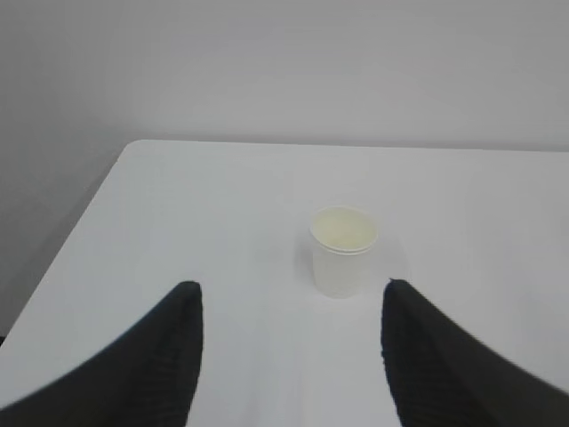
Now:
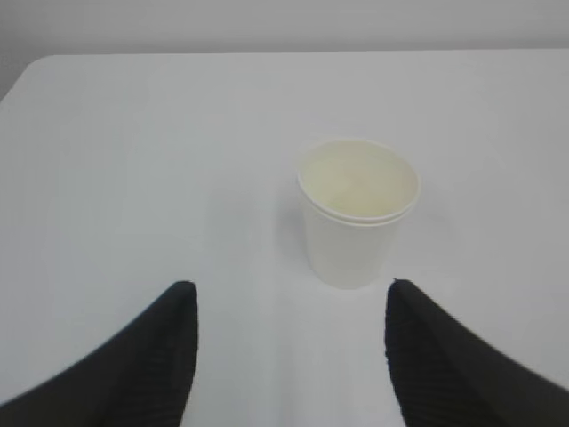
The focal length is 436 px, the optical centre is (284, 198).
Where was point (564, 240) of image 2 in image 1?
[477, 279]
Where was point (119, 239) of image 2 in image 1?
[197, 262]
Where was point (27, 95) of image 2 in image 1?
[129, 166]
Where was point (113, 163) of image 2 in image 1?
[190, 214]
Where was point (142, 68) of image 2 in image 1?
[206, 150]
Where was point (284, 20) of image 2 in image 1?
[305, 123]
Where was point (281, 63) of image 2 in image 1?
[302, 152]
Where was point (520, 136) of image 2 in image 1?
[461, 212]
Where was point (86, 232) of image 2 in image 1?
[176, 256]
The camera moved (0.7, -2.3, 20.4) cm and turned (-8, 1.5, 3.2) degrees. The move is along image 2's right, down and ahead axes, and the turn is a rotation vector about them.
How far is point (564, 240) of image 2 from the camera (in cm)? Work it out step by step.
In image 1: (477, 279)
Lens distortion: small
Corrected for the turn = (477, 279) rotated by (8, -1.5, -3.2) degrees = (463, 206)
Shift in x = 463 - 564 = -101 px
Pixels from centre = 463 - 284 = 179 px
Depth = (focal length * move right - pixels from centre * move ahead) / shift = (436 * 0.7 - 179 * 20.4) / (-101) = (305.2 - 3651.6) / (-101) = -3346.4 / (-101) = 33.1 cm
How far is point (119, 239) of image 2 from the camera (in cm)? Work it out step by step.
In image 1: (197, 262)
Lens distortion: small
Corrected for the turn = (197, 262) rotated by (8, -1.5, -3.2) degrees = (188, 206)
Shift in x = 188 - 119 = 69 px
Pixels from centre = 188 - 284 = -96 px
Depth = (focal length * move right - pixels from centre * move ahead) / shift = (436 * 0.7 - (-96) * 20.4) / 69 = (305.2 - (-1958.4)) / 69 = 2263.6 / 69 = 32.8 cm
